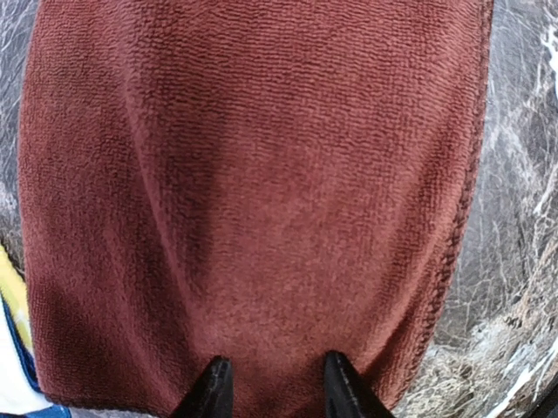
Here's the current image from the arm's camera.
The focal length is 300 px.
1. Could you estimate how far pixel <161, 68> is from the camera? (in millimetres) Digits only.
70
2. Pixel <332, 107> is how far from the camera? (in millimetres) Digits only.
70
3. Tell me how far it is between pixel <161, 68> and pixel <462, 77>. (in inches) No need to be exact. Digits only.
3
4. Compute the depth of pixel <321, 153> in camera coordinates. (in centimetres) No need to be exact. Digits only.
7
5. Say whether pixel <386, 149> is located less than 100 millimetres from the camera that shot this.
Yes.
